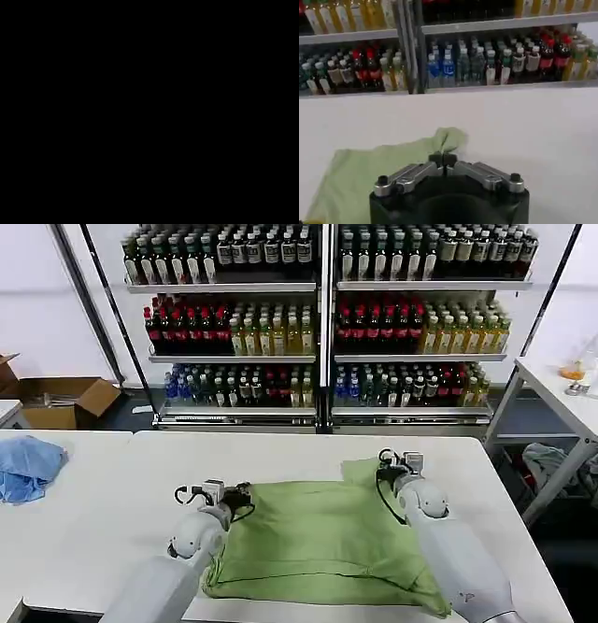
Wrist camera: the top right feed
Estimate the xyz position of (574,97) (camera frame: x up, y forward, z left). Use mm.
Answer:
(22, 309, -186)

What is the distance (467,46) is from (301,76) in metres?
0.934

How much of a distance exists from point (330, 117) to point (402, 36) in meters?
0.689

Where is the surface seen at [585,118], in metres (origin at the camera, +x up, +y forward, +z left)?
(-0.009, 0.269, -0.177)

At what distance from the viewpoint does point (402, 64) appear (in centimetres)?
103.7

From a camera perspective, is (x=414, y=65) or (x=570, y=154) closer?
(x=570, y=154)

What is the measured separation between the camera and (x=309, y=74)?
1.056 meters

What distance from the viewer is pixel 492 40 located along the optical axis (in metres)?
1.172

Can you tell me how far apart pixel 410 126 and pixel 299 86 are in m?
1.144

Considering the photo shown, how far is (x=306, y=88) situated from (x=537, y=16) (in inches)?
49.62

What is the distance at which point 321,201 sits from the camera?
186 millimetres

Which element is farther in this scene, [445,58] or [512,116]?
[445,58]

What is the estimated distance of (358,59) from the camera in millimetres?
1032

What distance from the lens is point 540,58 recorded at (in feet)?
3.368

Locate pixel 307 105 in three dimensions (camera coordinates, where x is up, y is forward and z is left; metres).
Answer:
(0.011, 0.322, 0.236)

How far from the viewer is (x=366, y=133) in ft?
0.859

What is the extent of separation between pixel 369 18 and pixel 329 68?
0.354 metres

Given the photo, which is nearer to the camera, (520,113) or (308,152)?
(308,152)

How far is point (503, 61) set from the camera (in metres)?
1.027

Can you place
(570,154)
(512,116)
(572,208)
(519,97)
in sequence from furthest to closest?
1. (519,97)
2. (512,116)
3. (570,154)
4. (572,208)

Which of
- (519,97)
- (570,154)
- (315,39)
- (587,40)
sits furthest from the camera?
(587,40)

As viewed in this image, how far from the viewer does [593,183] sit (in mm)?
195

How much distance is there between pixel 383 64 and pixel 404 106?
818mm
